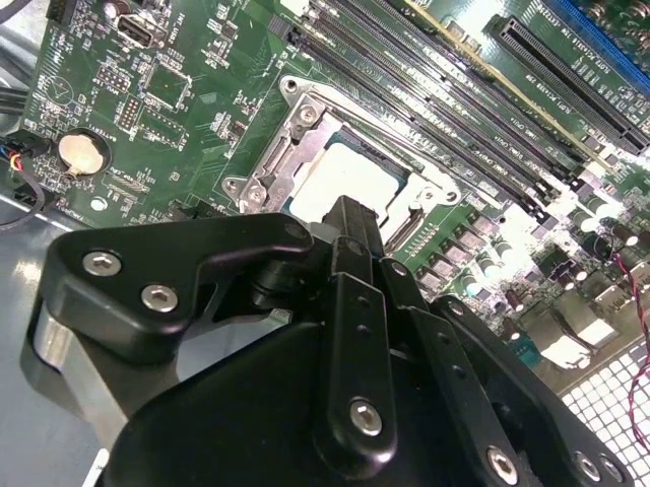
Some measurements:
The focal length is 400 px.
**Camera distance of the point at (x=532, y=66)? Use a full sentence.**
The point at (x=532, y=66) has a depth from the camera of 0.17 m.

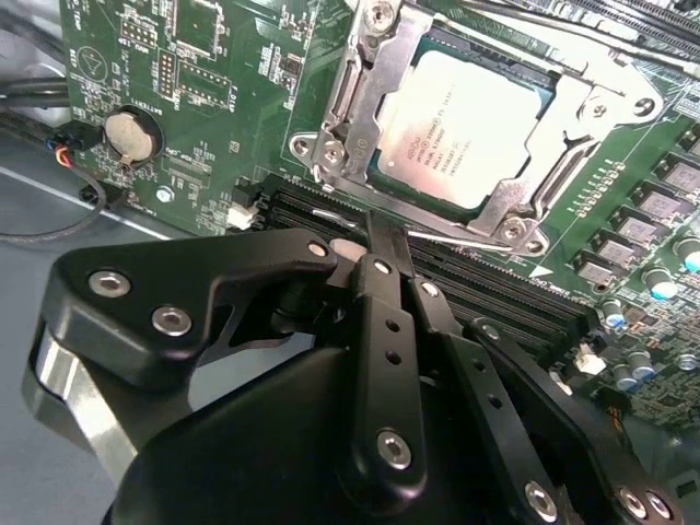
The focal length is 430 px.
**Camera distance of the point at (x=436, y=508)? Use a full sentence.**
The point at (x=436, y=508) has a depth from the camera of 0.06 m.

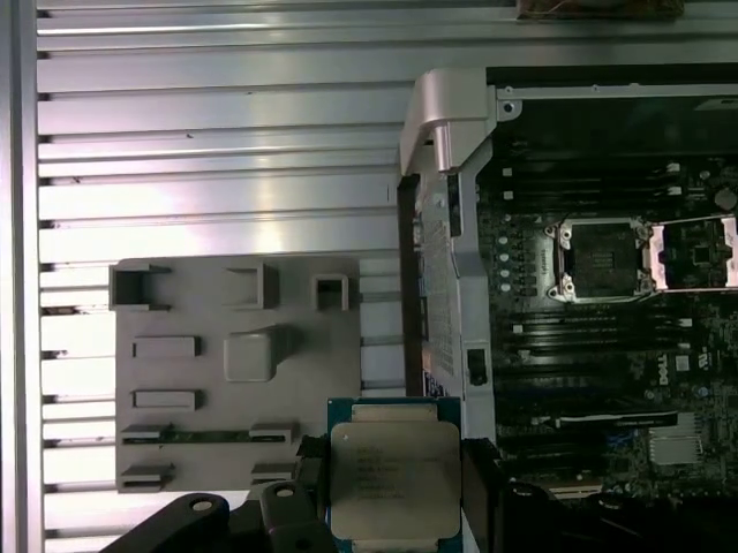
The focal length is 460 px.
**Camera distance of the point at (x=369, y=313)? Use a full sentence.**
The point at (x=369, y=313) has a depth from the camera of 0.42 m.

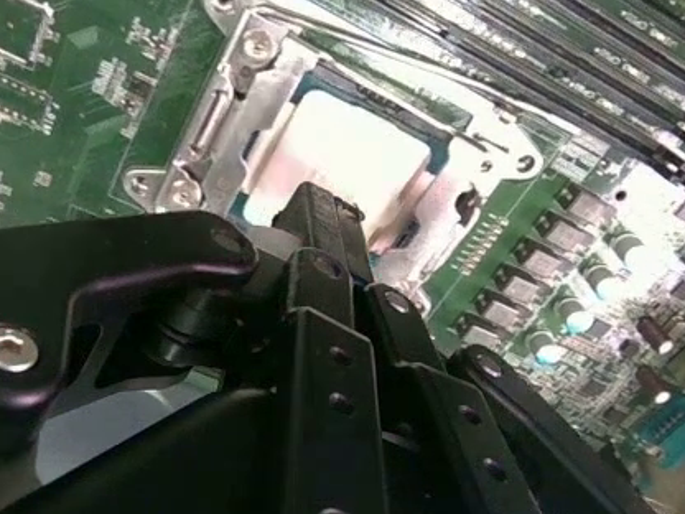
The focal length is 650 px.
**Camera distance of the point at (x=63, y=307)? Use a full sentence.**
The point at (x=63, y=307) has a depth from the camera of 0.08 m.

